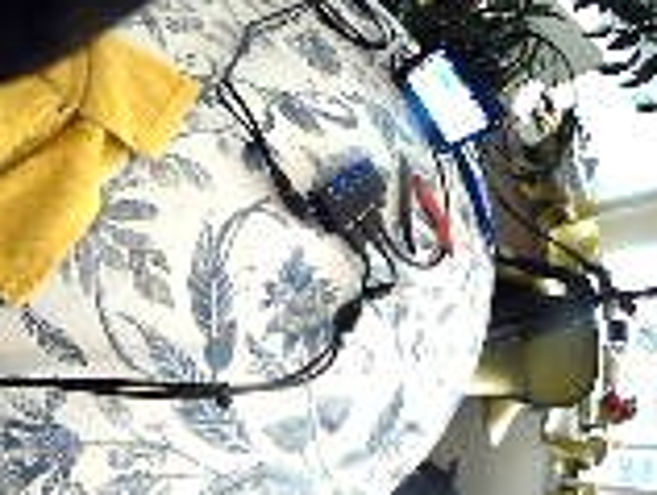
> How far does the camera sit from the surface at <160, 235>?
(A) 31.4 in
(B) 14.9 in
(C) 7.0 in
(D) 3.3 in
(C) 7.0 in
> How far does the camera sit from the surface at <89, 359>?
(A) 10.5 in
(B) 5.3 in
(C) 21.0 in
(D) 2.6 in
(B) 5.3 in
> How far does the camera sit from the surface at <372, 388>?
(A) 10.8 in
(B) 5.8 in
(A) 10.8 in
